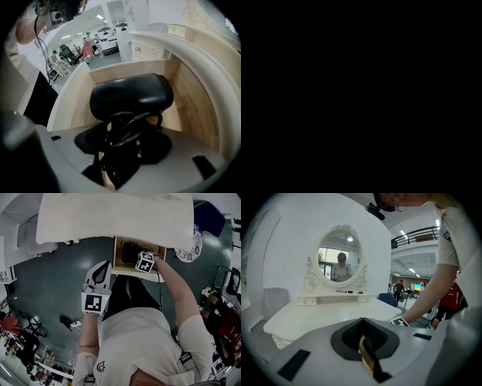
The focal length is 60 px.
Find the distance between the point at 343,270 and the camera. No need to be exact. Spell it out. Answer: Five hundred fifty-nine millimetres
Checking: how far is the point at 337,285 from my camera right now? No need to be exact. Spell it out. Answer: Five hundred thirty-three millimetres
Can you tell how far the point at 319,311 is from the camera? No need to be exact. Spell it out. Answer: Three hundred sixty-three millimetres
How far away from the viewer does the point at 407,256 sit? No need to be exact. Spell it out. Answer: Two thousand ninety-three millimetres
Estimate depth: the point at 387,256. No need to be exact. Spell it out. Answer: Eight hundred fifteen millimetres
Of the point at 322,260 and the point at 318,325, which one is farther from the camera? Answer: The point at 322,260
